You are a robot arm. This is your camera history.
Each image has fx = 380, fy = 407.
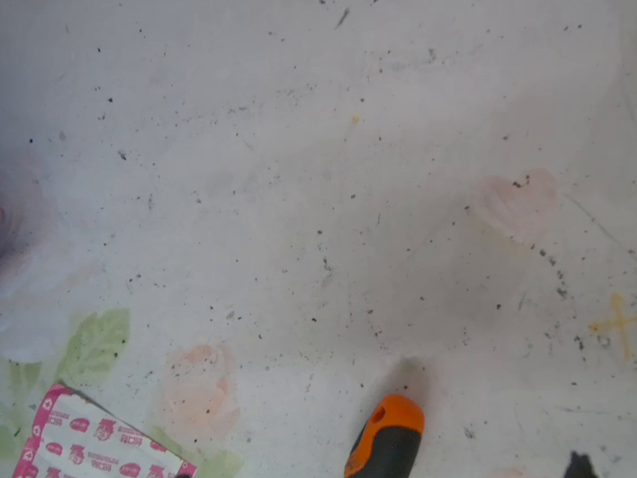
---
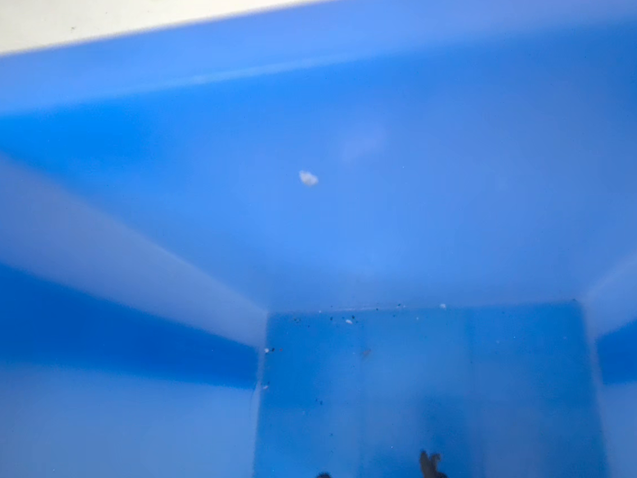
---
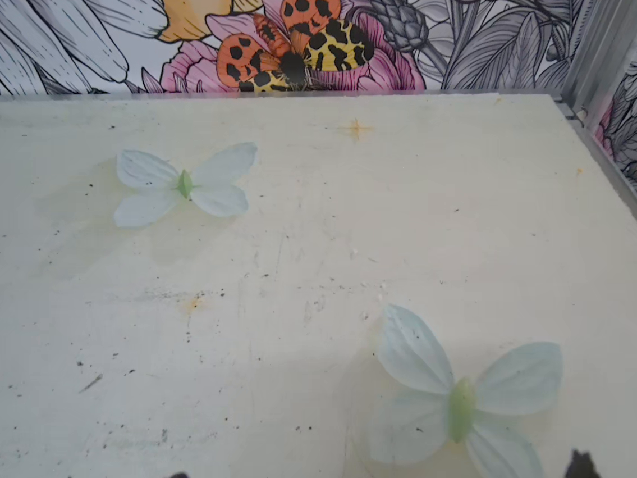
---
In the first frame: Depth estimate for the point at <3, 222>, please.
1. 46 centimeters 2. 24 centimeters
2
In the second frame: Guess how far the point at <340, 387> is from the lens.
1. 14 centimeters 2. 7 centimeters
1
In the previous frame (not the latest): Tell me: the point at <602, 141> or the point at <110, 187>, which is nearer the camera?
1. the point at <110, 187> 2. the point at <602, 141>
2
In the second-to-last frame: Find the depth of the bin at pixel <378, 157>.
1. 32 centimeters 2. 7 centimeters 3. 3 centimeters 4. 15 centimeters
2
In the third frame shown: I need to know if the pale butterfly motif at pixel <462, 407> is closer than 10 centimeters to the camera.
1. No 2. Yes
1
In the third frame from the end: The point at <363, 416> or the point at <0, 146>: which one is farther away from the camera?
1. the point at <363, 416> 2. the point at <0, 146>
2
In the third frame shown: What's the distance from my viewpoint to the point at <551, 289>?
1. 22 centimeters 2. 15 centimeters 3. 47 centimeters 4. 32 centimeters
1
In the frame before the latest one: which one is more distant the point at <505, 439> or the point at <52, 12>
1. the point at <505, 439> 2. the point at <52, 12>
2
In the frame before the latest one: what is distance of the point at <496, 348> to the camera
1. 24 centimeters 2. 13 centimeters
2
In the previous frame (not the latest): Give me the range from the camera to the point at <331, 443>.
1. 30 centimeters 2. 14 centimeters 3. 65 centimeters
2
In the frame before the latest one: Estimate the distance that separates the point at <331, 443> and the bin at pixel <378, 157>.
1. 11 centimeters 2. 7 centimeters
1
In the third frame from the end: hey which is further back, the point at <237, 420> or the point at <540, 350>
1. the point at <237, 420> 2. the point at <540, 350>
1
